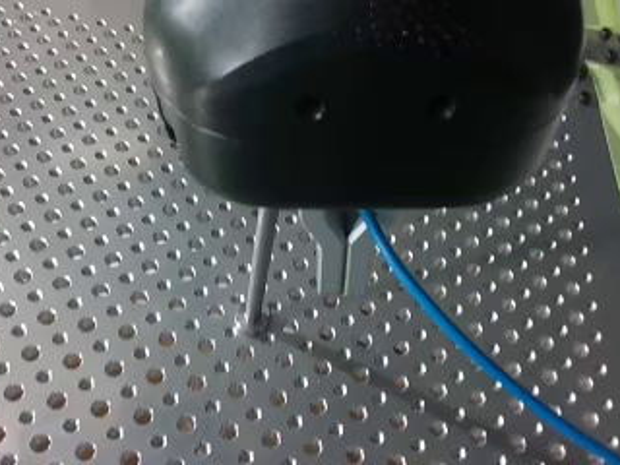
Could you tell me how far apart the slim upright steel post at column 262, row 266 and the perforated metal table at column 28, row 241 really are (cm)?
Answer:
14.3 cm.
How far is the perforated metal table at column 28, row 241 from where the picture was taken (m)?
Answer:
0.314 m.
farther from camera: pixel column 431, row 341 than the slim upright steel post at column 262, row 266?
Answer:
Yes.
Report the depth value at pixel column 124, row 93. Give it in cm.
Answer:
38.7 cm.
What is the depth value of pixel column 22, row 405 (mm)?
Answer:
265 mm.
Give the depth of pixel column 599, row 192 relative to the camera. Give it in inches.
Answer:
15.7 in.
